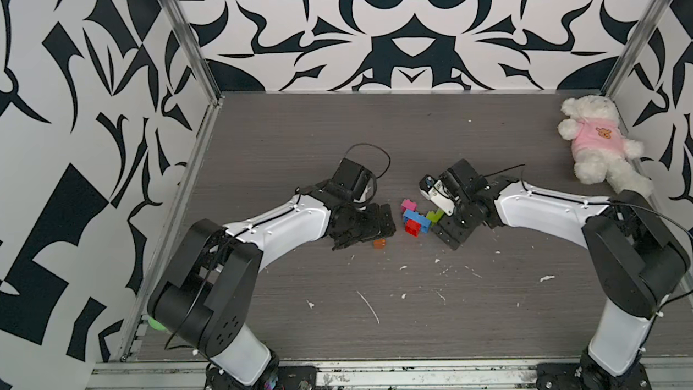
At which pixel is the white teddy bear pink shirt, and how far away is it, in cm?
(603, 150), 100.2 cm
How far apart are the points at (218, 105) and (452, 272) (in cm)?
81.3
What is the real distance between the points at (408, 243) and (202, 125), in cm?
70.9
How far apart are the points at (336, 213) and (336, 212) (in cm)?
0.1
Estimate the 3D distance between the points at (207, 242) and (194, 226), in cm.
2.9
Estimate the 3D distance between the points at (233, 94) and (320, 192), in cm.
70.0
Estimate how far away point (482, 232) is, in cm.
95.0
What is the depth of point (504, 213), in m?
0.662
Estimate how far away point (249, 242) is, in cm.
49.0
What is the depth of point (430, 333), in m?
0.819
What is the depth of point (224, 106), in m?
1.201
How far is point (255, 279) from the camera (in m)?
0.474
